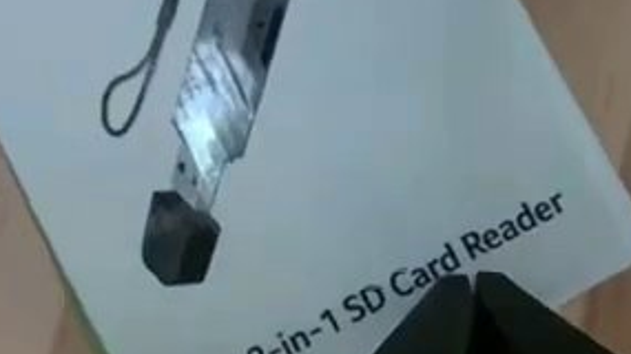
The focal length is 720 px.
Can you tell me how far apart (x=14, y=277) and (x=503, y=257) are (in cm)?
8.7

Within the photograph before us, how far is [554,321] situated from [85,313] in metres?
0.085

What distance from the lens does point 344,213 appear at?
4.65 inches

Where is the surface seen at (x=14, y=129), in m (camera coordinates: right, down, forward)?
(-0.051, -0.008, 0.131)

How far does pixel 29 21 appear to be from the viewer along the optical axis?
0.131 metres

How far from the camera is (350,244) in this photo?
0.118 m

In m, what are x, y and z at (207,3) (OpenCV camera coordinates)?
(-0.018, -0.029, 0.125)

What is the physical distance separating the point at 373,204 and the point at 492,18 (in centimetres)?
3.7

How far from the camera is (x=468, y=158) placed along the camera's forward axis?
116mm

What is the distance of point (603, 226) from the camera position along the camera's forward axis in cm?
11.4

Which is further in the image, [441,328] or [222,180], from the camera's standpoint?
[222,180]

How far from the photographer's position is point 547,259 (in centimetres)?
11.4

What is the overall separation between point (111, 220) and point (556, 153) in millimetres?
75

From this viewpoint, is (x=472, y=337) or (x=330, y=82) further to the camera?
(x=330, y=82)

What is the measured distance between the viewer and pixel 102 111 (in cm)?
12.7

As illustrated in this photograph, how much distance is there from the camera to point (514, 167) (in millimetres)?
115

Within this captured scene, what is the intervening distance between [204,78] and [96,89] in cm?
1.9

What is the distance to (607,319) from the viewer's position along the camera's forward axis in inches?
4.67

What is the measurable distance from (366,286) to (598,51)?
58 millimetres

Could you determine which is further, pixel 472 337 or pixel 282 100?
pixel 282 100

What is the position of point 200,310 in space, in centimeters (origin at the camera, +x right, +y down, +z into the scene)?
(-1.8, 2.2, 12.1)
